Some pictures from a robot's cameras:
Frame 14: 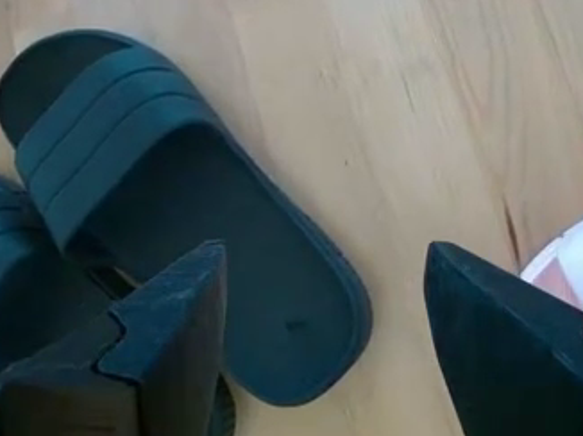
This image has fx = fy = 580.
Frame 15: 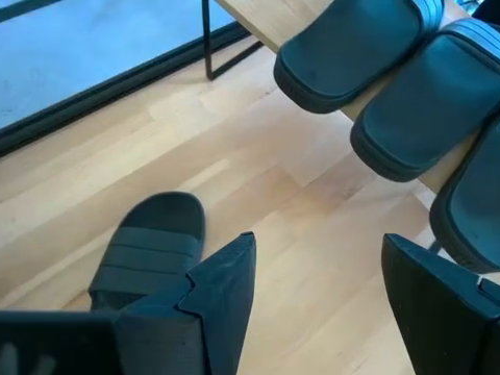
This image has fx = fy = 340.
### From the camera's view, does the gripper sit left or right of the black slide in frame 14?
right

